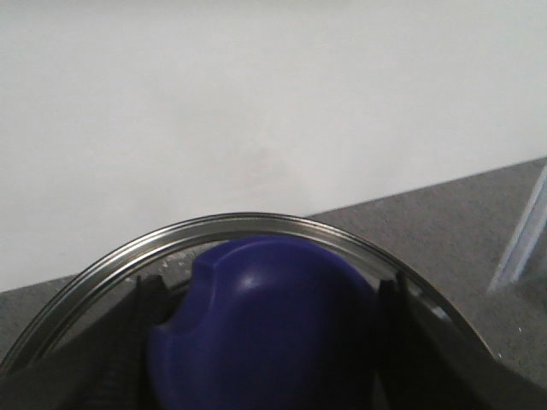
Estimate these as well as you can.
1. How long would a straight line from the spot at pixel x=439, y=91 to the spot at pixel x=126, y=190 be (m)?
~0.355 metres
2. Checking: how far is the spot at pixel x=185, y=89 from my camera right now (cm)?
About 35.4 centimetres from the camera.
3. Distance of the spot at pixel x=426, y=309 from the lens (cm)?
Depth: 9.5 centimetres.
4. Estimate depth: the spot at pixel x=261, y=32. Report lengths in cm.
The depth is 35.9 centimetres.
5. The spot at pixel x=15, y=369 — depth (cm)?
The depth is 15.3 centimetres.
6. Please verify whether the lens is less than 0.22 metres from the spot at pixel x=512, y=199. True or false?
false
